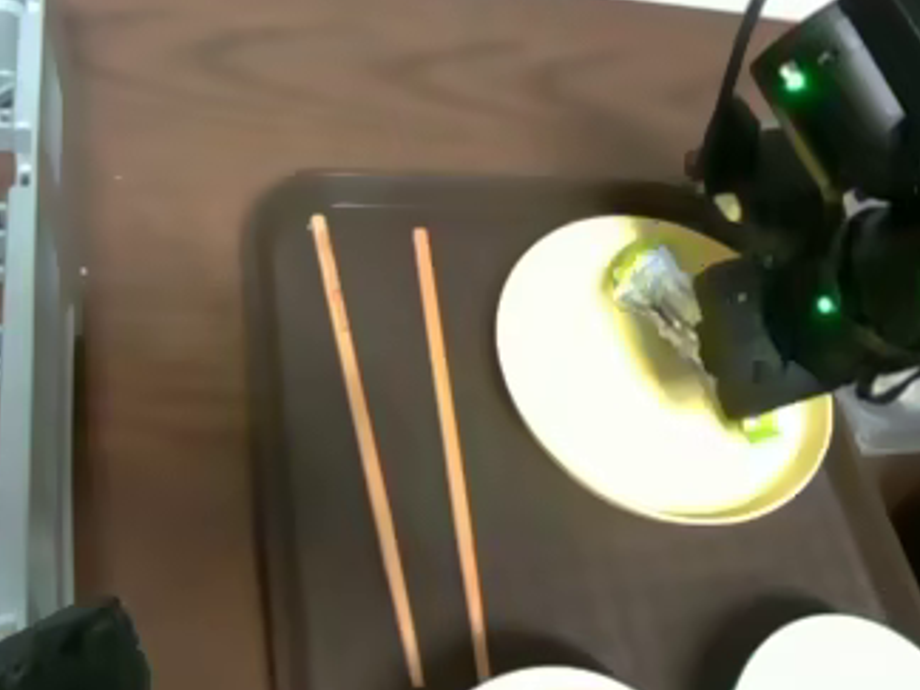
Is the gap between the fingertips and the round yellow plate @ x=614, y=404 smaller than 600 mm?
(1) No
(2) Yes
(2)
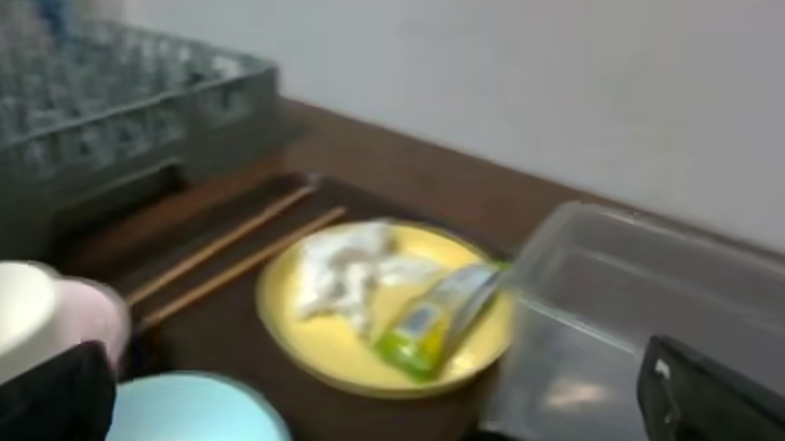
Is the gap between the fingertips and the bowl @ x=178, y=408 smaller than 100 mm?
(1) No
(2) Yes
(1)
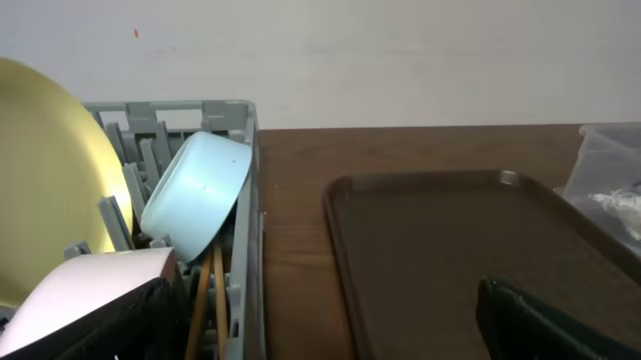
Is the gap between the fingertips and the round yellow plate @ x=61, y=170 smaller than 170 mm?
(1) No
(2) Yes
(1)
